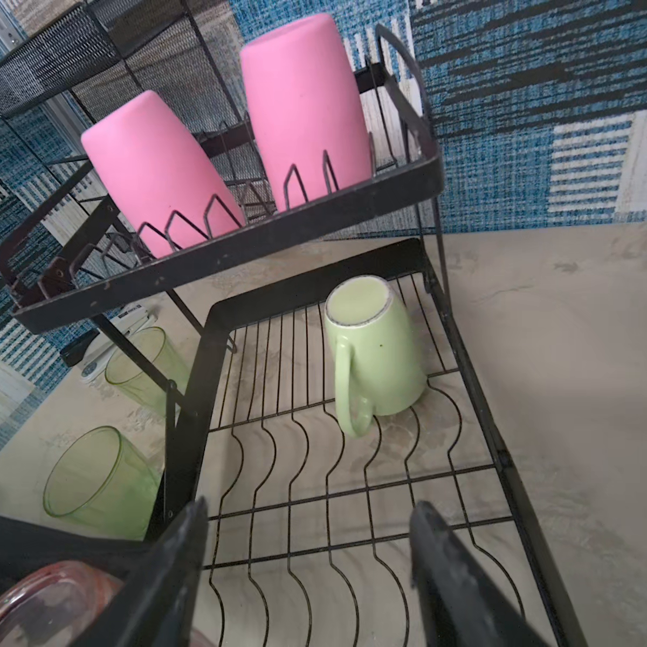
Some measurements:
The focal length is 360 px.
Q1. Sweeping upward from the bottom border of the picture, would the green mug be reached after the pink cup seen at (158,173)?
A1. no

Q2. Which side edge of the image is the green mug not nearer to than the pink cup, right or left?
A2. left

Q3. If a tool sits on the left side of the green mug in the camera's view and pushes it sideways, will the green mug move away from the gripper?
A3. yes

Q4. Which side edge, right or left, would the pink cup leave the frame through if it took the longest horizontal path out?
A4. right

